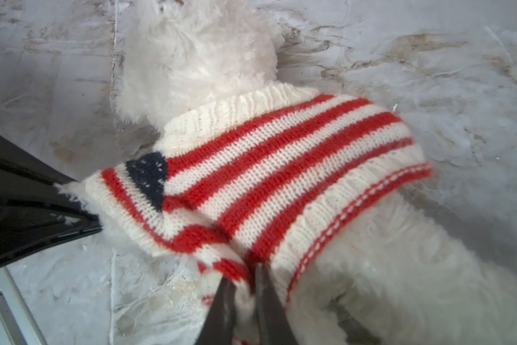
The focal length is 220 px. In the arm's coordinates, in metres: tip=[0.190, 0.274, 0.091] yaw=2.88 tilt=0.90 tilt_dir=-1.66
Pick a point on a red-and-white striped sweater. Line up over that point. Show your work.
Red-and-white striped sweater: pixel (267, 166)
Where the gripper would land: (243, 277)
Error right in the image ≈ 0.014 m
Error up in the image ≈ 0.042 m
Image right, in the arm's axes = (cos(yaw), sin(yaw)) = (cos(2.88), sin(2.88)) = (-0.966, 0.259)
Image up, in the arm's axes = (-sin(yaw), cos(yaw)) = (-0.259, -0.966)
Move = error right × image right + error up × image up = 0.014 × (-0.966, 0.259) + 0.042 × (-0.259, -0.966) = (-0.024, -0.037) m
Goal = tip + move = (0.190, 0.274) + (-0.024, -0.037) = (0.166, 0.237) m
Length of the move = √((-0.024)² + (-0.037)²) = 0.044 m
Lined up already (within 0.02 m)? 0.044 ≥ 0.02, so no
